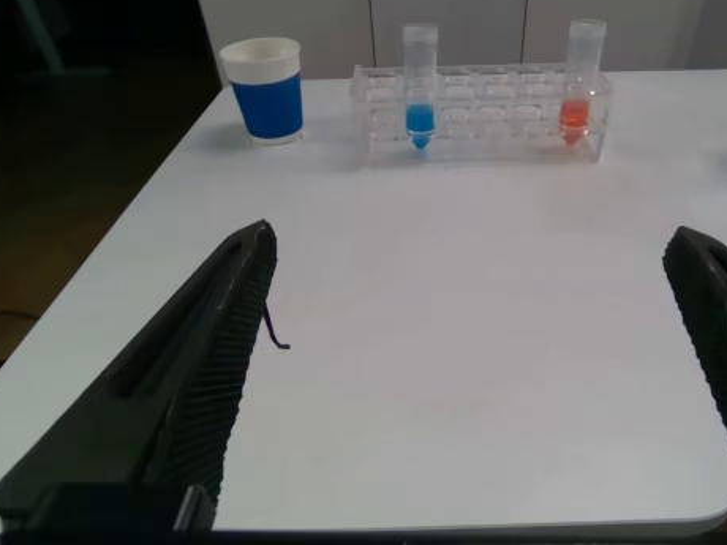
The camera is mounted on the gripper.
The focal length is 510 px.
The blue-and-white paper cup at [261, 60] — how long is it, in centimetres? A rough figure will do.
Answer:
Approx. 11 cm
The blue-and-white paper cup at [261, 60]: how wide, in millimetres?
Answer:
Approx. 63 mm
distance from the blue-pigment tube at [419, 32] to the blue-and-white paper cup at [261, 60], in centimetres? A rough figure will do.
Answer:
Approx. 15 cm
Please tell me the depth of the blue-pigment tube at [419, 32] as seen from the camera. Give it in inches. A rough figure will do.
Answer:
Approx. 18 in
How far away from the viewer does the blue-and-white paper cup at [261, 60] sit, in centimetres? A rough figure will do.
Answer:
Approx. 48 cm
